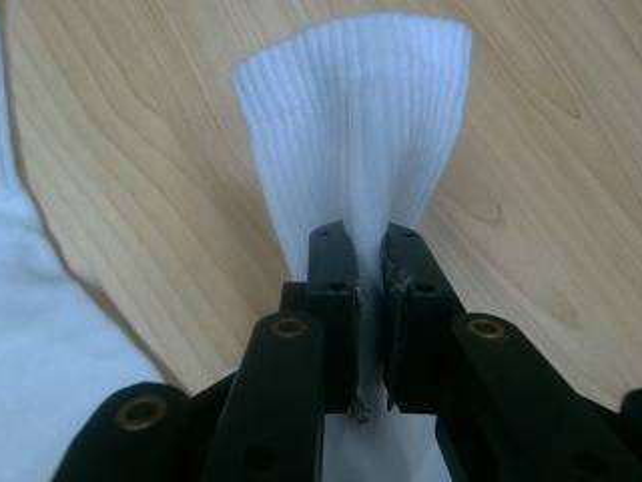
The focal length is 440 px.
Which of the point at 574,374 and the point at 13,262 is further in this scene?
the point at 574,374

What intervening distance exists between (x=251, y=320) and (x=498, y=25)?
17.2 cm

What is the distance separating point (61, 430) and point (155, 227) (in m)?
0.07

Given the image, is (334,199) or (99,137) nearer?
(334,199)

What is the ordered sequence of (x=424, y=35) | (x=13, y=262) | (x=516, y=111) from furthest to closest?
(x=516, y=111), (x=13, y=262), (x=424, y=35)

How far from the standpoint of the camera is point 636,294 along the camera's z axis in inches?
7.22

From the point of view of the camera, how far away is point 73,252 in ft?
0.50

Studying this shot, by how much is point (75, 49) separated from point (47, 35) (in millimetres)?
12

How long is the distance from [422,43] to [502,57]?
4.42 inches

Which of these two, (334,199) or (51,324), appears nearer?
(334,199)

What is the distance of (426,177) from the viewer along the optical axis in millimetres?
116

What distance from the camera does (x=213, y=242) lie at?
161 millimetres

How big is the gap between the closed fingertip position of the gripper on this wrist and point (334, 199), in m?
0.02

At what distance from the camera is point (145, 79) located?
0.557 ft

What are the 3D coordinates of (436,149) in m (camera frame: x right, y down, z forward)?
(0.030, -0.024, 0.114)

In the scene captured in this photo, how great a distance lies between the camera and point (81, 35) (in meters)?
0.17

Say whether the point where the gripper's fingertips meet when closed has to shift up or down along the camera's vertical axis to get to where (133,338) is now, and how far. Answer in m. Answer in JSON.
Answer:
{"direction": "down", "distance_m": 0.027}

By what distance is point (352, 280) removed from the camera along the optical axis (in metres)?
0.08

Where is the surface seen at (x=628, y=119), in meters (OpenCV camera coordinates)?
(0.142, -0.056, 0.201)

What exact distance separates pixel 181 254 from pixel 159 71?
7.4 centimetres

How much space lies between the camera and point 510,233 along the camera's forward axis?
18.0cm

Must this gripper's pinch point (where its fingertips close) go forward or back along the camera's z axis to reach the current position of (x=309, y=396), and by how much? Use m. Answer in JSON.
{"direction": "back", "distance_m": 0.055}

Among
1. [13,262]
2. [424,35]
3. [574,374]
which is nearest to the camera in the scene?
[424,35]

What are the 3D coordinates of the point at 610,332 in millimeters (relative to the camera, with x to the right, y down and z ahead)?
(119, 37, 178)

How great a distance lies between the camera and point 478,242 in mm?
177

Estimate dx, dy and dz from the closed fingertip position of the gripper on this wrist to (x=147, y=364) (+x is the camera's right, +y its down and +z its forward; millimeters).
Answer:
(-67, 35, 34)

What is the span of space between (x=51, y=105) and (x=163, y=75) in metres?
0.04
